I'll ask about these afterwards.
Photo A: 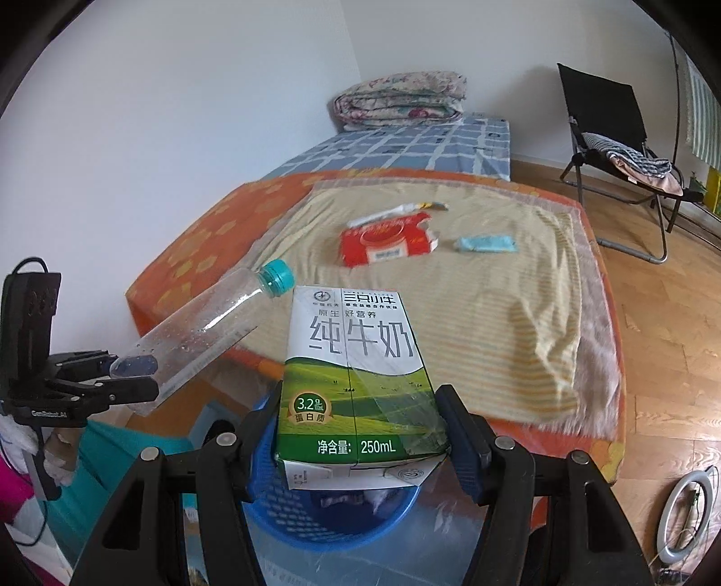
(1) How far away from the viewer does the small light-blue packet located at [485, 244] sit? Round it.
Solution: 40 cm
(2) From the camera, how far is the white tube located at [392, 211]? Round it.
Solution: 48 cm
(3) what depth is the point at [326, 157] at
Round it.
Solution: 105 cm
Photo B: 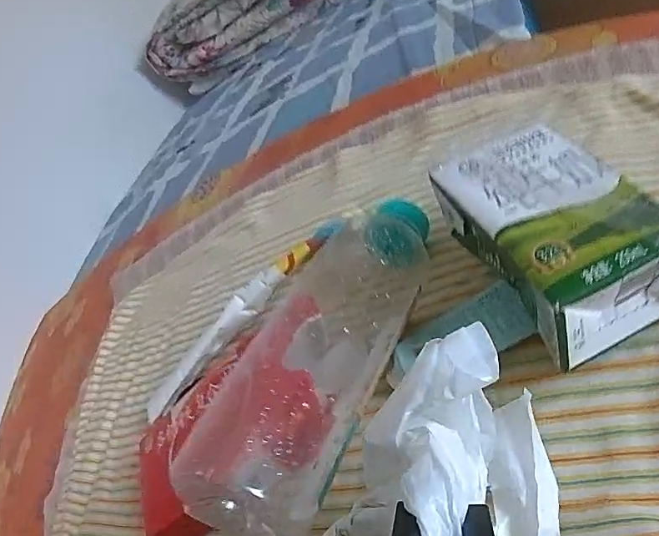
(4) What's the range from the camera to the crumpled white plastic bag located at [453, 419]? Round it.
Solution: 12 cm
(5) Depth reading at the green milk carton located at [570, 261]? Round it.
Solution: 16 cm
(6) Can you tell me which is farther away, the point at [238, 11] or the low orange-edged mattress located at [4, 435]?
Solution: the point at [238, 11]
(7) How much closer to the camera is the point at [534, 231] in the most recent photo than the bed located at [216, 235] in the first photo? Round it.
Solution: 51 cm
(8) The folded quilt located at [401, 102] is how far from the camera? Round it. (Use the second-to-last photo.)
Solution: 118 cm
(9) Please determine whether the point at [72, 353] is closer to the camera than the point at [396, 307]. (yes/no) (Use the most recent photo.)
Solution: no
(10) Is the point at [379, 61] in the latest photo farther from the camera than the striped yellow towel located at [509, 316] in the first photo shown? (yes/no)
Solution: yes
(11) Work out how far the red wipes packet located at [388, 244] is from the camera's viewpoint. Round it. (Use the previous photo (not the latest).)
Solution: 41 cm
